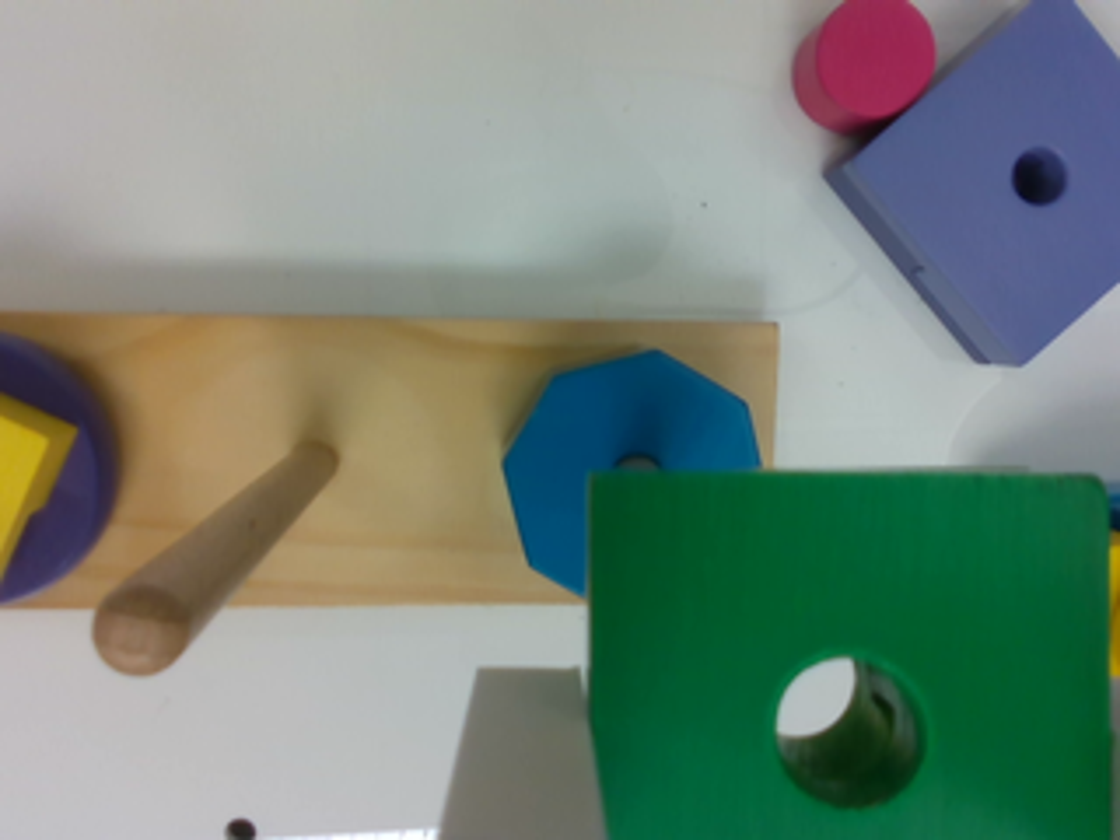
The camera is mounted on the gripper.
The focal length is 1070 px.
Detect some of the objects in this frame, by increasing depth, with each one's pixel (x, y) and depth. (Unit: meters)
- blue heptagon block: [652, 407], 0.288 m
- purple round block: [61, 533], 0.296 m
- pink cylinder: [866, 64], 0.303 m
- blue heptagon block: [995, 197], 0.306 m
- wooden peg board: [421, 418], 0.313 m

